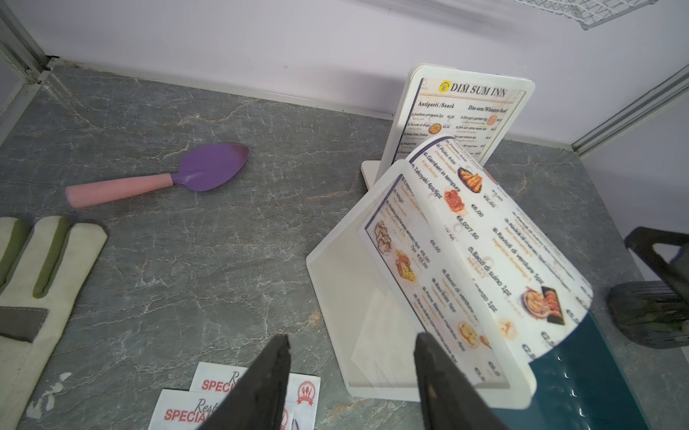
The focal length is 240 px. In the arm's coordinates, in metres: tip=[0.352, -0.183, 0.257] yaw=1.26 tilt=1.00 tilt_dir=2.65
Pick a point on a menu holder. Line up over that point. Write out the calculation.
Menu holder: pixel (436, 258)
Where the gripper would land: (296, 352)
Error right in the picture ≈ 0.078 m
Error up in the picture ≈ 0.054 m
Picture right, in the arm's axes = (cos(yaw), sin(yaw)) = (cos(1.26), sin(1.26)) = (0.306, 0.952)
Picture up, in the arm's axes = (-sin(yaw), cos(yaw)) = (-0.952, 0.306)
Move = error right × picture right + error up × picture up = 0.078 × (0.306, 0.952) + 0.054 × (-0.952, 0.306) = (-0.028, 0.091) m
New position = tip + move = (0.352, -0.183) + (-0.028, 0.091) = (0.324, -0.092) m
Length of the move = √((-0.028)² + 0.091²) = 0.095 m
Lined up already (within 0.02 m)? 0.095 ≥ 0.02, so no
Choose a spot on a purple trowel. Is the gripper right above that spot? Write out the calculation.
Purple trowel: pixel (211, 163)
Where the gripper would land: (296, 352)
Error right in the picture ≈ -0.152 m
Error up in the picture ≈ 0.239 m
Picture right, in the arm's axes = (cos(yaw), sin(yaw)) = (cos(1.26), sin(1.26)) = (0.306, 0.952)
Picture up, in the arm's axes = (-sin(yaw), cos(yaw)) = (-0.952, 0.306)
Move = error right × picture right + error up × picture up = -0.152 × (0.306, 0.952) + 0.239 × (-0.952, 0.306) = (-0.274, -0.072) m
New position = tip + move = (0.352, -0.183) + (-0.274, -0.072) = (0.078, -0.255) m
Length of the move = √((-0.274)² + (-0.072)²) = 0.283 m
Lined up (within 0.02 m)? 0.283 ≥ 0.02, so no
